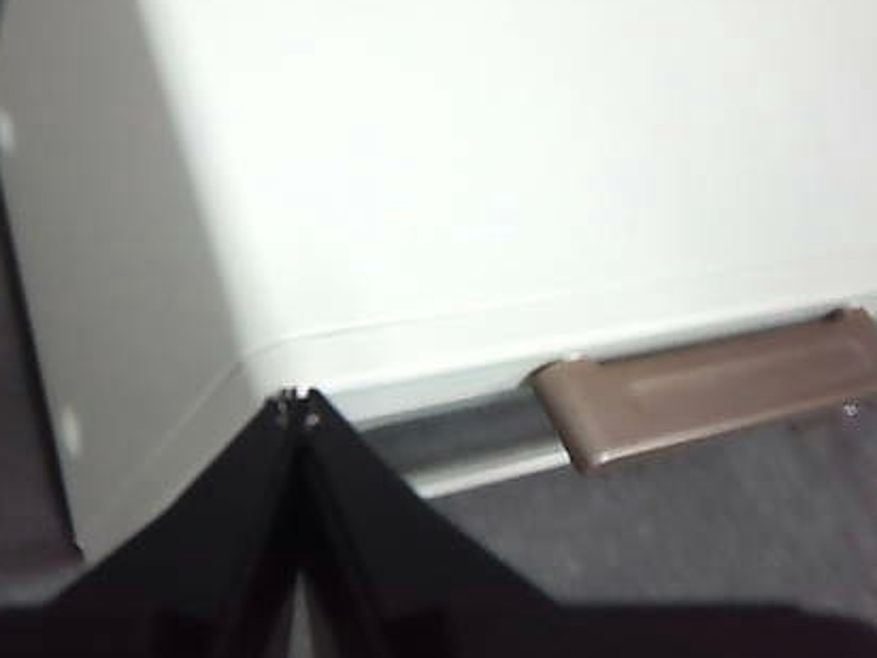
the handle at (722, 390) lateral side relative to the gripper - Right.
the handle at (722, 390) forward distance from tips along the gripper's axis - 4.9 in.
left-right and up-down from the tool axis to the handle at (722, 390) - Right by 4.5 in, down by 2.4 in.
